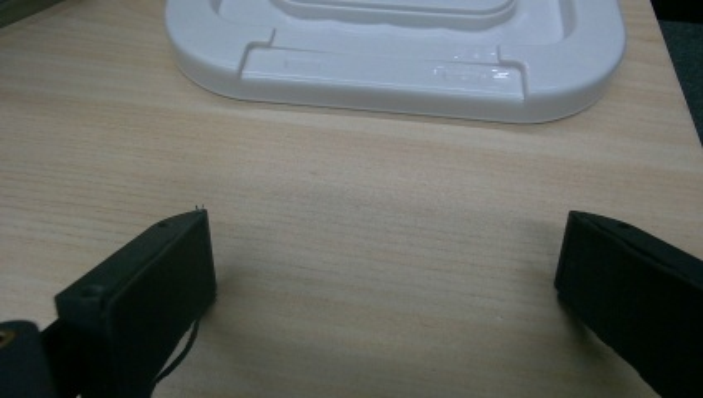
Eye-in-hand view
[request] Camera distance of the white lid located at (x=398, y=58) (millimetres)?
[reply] 124 mm
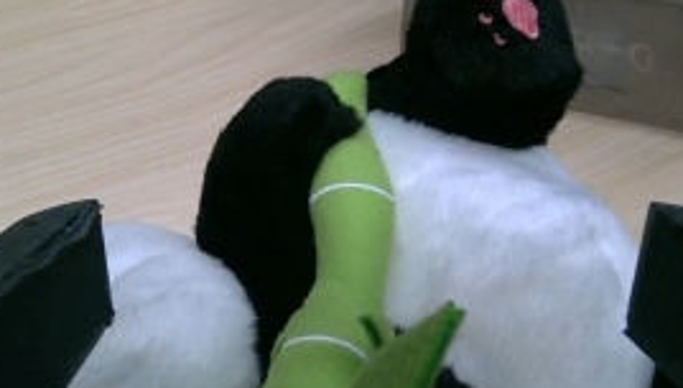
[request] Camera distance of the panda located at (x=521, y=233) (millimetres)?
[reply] 125 mm
